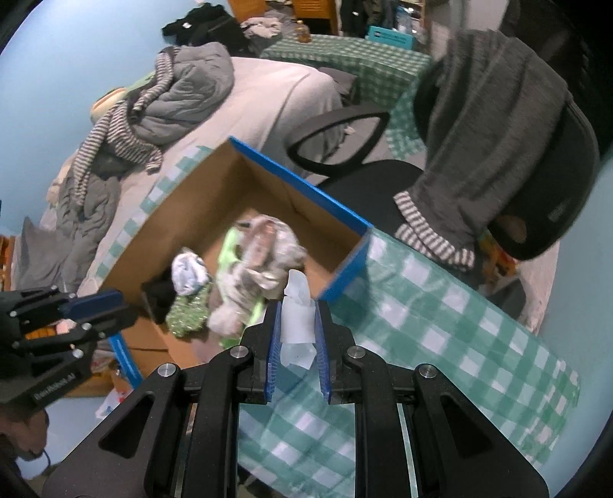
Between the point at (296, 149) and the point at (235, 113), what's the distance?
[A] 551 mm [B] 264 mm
[A]
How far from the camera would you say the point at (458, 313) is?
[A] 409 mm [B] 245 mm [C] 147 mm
[B]
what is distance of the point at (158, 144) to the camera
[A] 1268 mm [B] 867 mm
[B]
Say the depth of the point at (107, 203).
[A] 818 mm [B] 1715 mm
[A]
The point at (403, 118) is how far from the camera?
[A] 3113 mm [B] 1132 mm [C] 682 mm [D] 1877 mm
[B]
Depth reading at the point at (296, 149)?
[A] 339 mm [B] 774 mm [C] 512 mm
[C]
